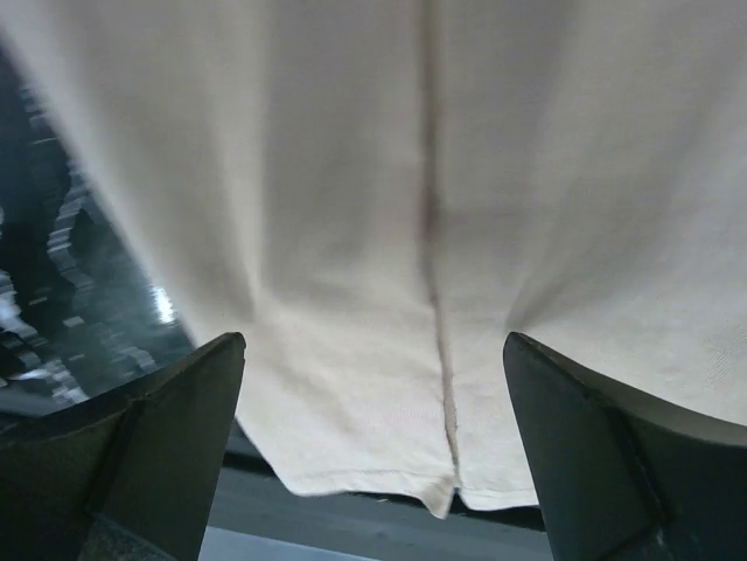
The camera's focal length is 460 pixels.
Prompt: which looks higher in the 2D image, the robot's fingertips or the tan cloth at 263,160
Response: the tan cloth at 263,160

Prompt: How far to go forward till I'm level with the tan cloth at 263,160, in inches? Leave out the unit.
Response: 1.0

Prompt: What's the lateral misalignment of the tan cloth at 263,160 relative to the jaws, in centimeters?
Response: 2.9 left

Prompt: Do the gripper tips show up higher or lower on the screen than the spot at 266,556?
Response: higher

